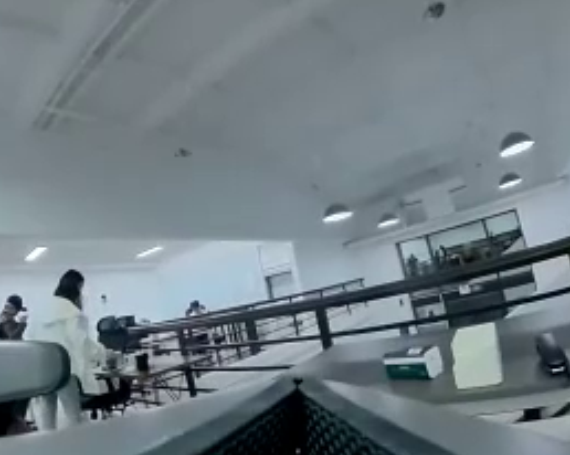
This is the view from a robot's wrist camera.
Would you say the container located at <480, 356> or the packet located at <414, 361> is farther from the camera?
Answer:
the packet
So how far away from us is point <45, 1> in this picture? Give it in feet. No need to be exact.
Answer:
7 ft
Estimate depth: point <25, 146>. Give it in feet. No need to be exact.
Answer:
11 ft
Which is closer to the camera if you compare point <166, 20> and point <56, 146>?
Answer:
point <166, 20>
